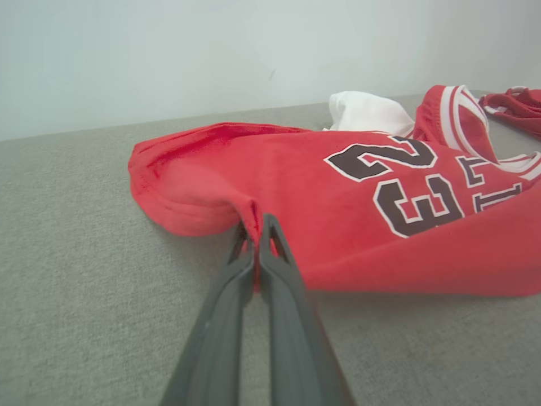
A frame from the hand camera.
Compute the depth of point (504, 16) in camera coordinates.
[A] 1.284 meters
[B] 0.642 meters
[B]
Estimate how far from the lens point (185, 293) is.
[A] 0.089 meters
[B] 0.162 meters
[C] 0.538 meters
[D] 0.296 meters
[B]
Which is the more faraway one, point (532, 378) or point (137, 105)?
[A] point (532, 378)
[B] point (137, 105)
[B]
